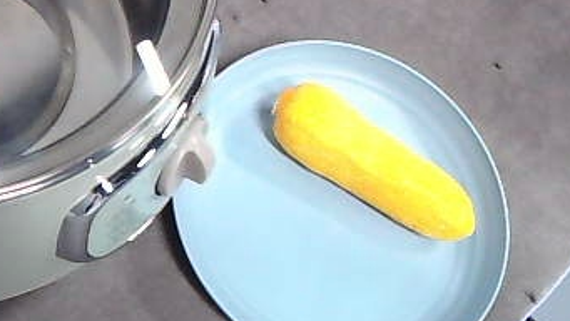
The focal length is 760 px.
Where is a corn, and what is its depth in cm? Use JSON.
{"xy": [321, 127], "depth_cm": 41.0}
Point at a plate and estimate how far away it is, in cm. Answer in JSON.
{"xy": [346, 293], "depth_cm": 41.5}
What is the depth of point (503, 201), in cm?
44.4
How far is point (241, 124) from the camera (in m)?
0.42
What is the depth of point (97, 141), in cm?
26.4
